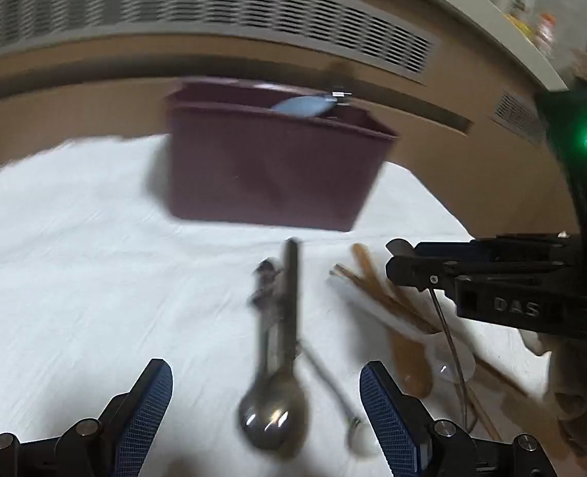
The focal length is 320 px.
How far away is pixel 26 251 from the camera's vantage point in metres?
0.178

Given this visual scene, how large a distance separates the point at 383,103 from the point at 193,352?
405 millimetres

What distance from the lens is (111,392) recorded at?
13.2 centimetres

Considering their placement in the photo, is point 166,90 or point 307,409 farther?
point 166,90

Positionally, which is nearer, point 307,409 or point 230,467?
point 230,467

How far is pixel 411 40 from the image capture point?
0.349 m

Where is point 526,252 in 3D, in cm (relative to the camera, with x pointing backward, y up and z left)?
(-15.7, -0.3, -14.6)

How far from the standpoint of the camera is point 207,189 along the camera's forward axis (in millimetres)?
242

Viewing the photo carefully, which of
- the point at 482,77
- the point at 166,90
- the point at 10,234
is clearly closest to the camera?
the point at 10,234

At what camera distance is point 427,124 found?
457mm

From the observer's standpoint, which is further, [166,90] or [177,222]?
[166,90]

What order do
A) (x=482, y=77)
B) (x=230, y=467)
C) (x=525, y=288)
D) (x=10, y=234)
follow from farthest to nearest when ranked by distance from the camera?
(x=482, y=77)
(x=10, y=234)
(x=230, y=467)
(x=525, y=288)

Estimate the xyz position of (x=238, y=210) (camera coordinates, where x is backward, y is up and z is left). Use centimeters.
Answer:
(-26.1, 2.4, 4.5)

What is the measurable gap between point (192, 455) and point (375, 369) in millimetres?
100

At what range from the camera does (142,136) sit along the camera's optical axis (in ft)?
1.051

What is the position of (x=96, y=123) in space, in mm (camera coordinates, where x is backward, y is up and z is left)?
(-287, 138, 215)

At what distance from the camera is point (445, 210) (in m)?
0.392

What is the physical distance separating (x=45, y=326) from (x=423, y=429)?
0.204 m

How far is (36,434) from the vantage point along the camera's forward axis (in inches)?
3.83

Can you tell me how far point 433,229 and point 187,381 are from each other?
304mm

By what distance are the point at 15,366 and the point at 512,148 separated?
85.5cm

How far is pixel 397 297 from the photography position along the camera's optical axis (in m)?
0.243

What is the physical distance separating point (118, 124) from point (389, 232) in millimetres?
315
